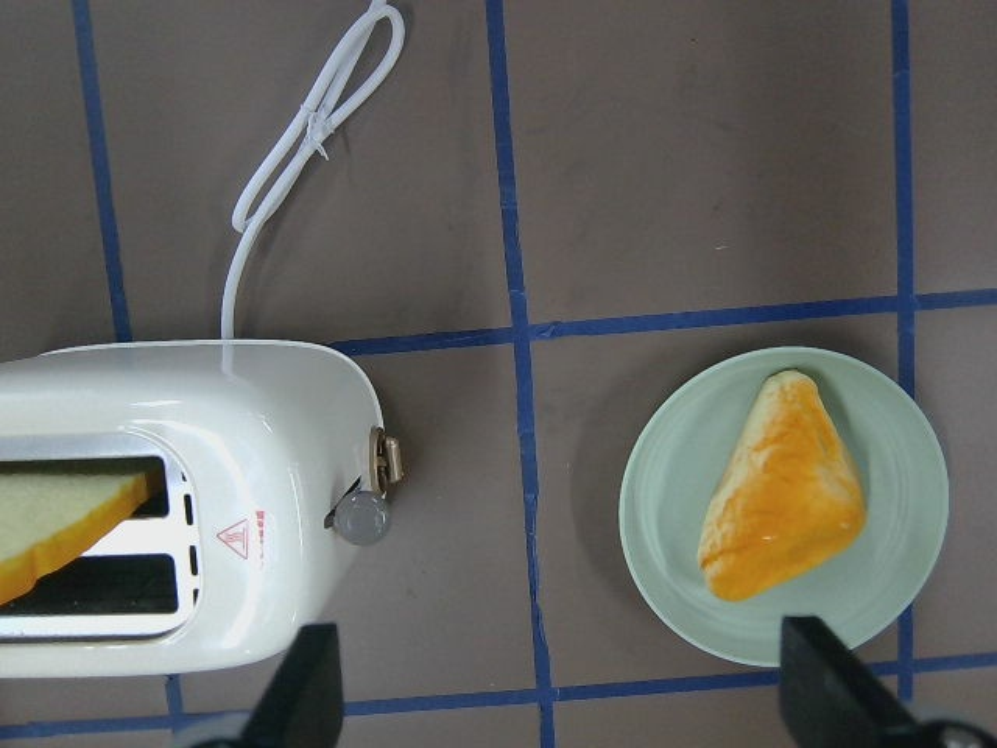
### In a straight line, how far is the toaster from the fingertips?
about 0.182 meters

